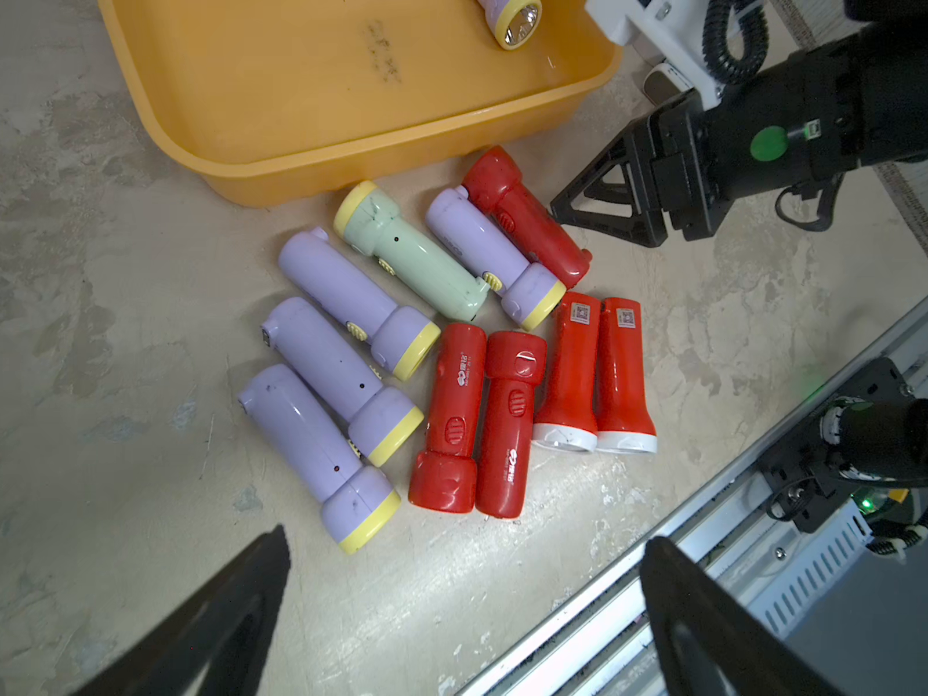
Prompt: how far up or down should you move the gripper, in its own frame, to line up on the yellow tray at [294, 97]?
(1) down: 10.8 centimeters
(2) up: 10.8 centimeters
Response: 2

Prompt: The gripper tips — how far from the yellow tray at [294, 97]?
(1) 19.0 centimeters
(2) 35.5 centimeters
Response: 2

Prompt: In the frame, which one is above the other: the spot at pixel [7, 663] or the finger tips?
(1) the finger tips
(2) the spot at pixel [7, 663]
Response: 1

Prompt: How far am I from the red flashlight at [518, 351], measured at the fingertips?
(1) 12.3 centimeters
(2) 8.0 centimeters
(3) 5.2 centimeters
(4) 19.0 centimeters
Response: 4

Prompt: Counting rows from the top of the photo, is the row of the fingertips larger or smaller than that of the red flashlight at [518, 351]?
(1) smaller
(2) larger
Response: 2

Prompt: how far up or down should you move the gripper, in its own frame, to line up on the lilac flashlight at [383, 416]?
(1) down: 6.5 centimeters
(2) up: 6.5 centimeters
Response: 1

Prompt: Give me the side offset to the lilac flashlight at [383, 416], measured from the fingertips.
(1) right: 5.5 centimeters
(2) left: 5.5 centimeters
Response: 2

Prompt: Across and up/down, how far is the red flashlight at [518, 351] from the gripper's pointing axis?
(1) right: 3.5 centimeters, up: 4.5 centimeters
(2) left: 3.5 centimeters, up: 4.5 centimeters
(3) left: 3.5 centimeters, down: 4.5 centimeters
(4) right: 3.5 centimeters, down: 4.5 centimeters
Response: 4

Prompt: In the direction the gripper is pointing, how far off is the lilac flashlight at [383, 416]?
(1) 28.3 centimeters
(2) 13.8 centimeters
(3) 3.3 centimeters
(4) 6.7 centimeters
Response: 2

